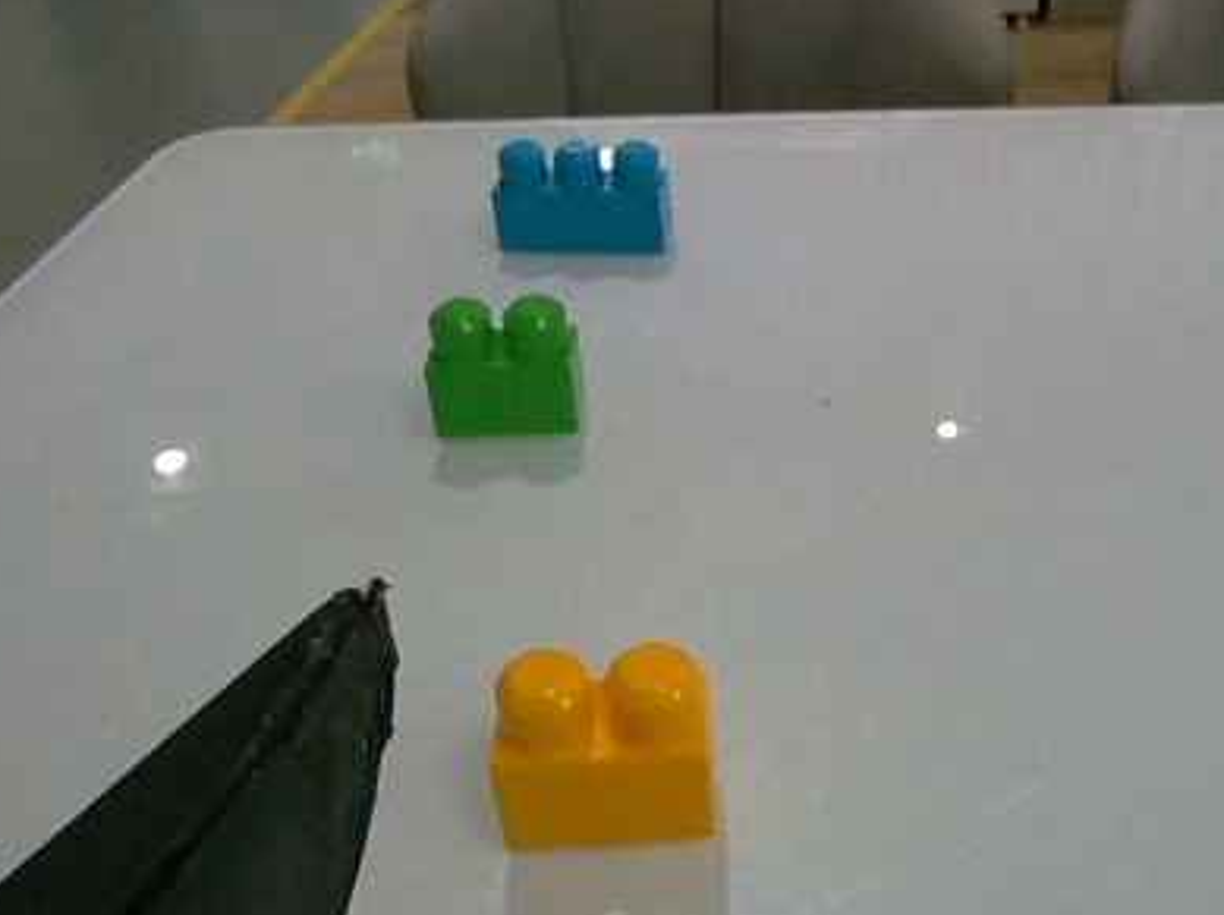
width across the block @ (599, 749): 6.3 cm
